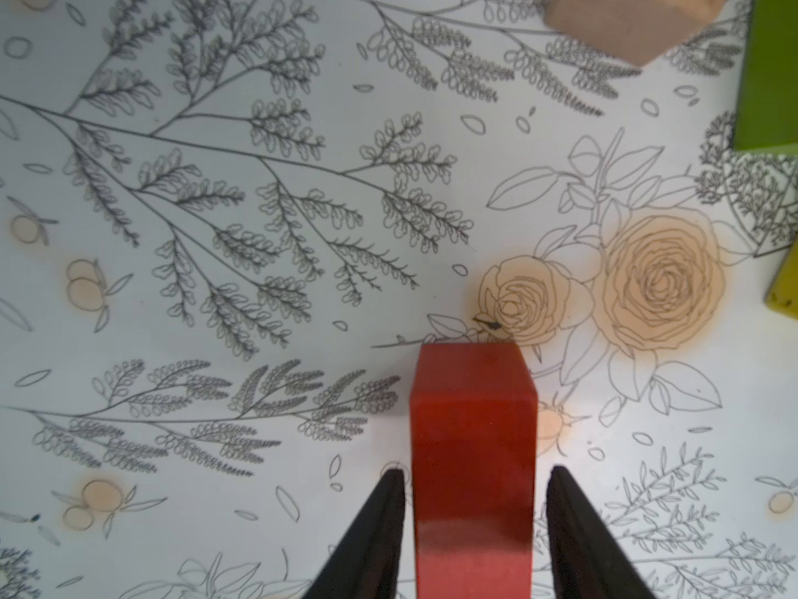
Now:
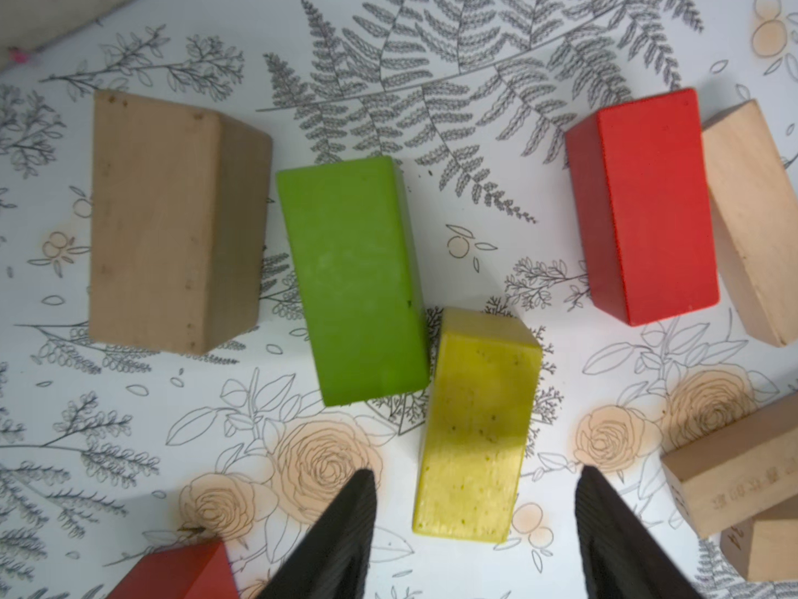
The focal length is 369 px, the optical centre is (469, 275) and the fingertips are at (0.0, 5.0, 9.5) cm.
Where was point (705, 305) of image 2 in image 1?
out of view
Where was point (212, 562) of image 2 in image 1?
[511, 367]
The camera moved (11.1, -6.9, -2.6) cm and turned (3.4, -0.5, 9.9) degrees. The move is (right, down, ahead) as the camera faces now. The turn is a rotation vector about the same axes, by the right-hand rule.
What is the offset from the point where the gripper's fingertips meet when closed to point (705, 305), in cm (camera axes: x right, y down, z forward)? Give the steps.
In image 1: out of view, so can't triangulate
Depth ~ 10.8 cm
Right of the camera = (x - centre x) * depth / focal length = (705 - 469) * 10.8 / 369 = 6.9 cm
Down from the camera = (y - centre y) * depth / focal length = (305 - 275) * 10.8 / 369 = 0.9 cm
Offset = (right, down, depth) - fingertips = (6.9, 0.9, 10.8) - (0.0, 5.0, 9.5) = (6.9, -4.1, 1.3) cm
Would closing now pinch that exact spot? no
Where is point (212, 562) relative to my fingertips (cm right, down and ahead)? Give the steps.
In image 1: (511, 367)
Lens distortion: small
Without the rotation = (511, 367) rotated by (-3.4, 0.5, -9.9) degrees = (532, 382)
Shift in x = 532 - 212 = 320 px
Pixels from centre = 532 - 469 = 63 px
Depth = (focal length * move right - pixels from centre * move ahead) / shift = (369 * 11.1 - 63 * (-2.6)) / 320 = (4095.9 - (-163.8)) / 320 = 4259.7 / 320 = 13.3 cm
Right of the camera ~ -9.3 cm
Down from the camera ~ 9.7 cm
Offset = (right, down, depth) - fingertips = (-9.3, 9.7, 13.3) - (0.0, 5.0, 9.5) = (-9.3, 4.7, 3.8) cm
Would closing now pinch that exact spot? no
